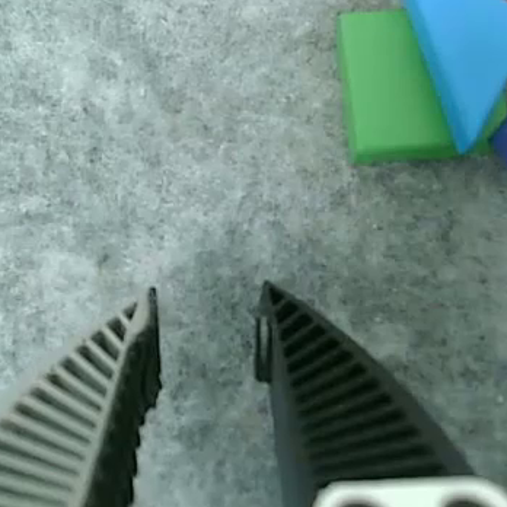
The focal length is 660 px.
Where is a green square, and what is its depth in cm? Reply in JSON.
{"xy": [385, 86], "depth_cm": 14.3}
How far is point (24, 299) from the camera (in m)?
0.147
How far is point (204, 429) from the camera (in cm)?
14.0
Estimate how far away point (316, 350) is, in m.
0.113
